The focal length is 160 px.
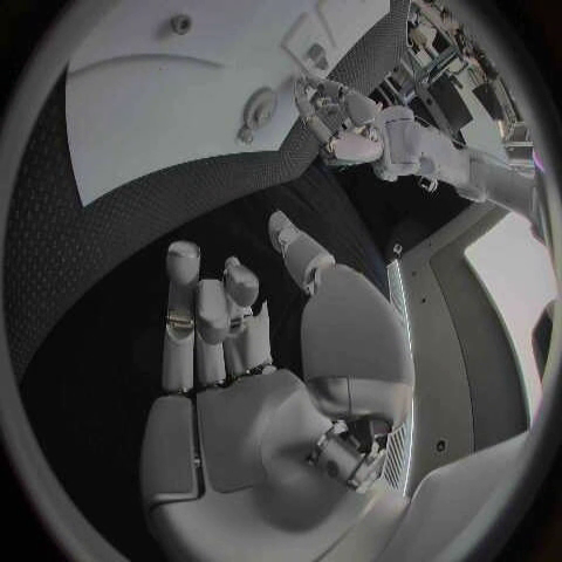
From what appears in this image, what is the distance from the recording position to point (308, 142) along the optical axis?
439 millimetres

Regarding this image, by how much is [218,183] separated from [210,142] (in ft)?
0.333

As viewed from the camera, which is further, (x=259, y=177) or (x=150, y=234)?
(x=259, y=177)

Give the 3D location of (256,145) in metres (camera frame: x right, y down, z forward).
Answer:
(-0.038, -0.212, 0.266)

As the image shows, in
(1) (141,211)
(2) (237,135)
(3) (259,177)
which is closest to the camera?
(1) (141,211)

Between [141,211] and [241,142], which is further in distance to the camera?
[241,142]

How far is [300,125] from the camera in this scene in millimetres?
320

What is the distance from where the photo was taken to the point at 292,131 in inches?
12.60

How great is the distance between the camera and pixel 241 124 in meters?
0.192

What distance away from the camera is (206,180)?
24.0 centimetres

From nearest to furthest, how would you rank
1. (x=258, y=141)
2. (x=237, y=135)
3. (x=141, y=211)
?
(x=141, y=211) < (x=237, y=135) < (x=258, y=141)

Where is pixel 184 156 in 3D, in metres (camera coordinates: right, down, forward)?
(-0.120, -0.129, 0.159)

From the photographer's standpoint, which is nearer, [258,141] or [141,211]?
[141,211]

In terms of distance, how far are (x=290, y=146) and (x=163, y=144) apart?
36.1cm

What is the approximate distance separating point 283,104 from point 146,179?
242 mm

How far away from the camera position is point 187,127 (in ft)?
0.424

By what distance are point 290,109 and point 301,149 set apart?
234 mm

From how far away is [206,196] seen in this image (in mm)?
273

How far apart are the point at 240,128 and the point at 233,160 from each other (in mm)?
67

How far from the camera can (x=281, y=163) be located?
0.429m

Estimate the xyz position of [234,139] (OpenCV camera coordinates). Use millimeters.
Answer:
(-67, -180, 209)

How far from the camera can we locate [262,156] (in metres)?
0.321

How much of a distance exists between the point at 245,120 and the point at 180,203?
14.9 centimetres
